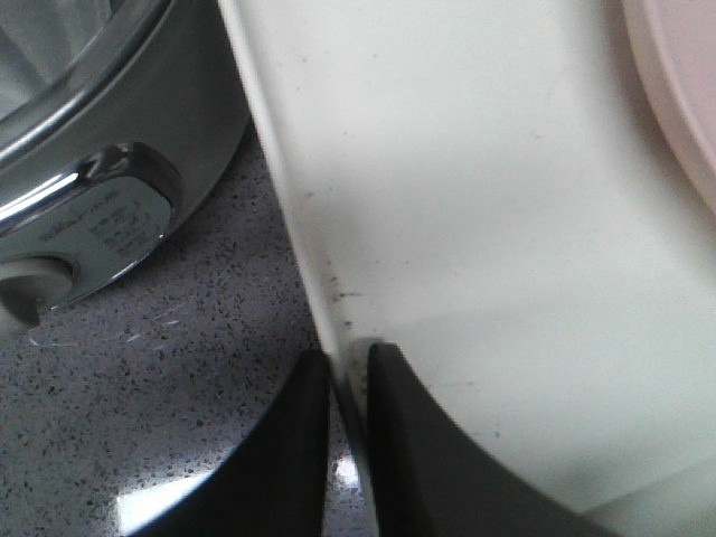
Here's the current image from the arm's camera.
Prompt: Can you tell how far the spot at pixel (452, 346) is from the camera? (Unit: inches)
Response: approximately 4.8 inches

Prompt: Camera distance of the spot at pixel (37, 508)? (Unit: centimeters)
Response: approximately 25.3 centimeters

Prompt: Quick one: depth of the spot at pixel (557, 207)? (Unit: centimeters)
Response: approximately 10.8 centimeters

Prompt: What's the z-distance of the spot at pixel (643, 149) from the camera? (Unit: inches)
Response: approximately 4.0 inches

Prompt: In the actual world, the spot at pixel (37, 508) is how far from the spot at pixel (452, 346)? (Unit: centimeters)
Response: approximately 23.1 centimeters

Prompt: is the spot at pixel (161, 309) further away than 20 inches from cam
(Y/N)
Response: N

